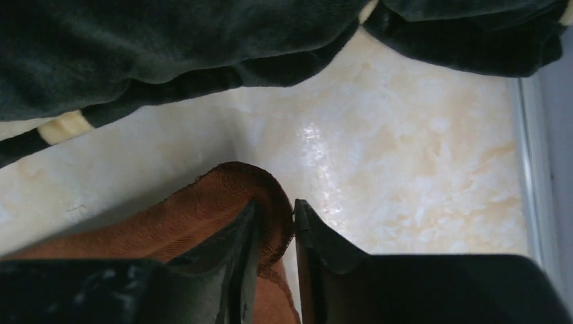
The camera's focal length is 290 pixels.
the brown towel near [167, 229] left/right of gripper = left
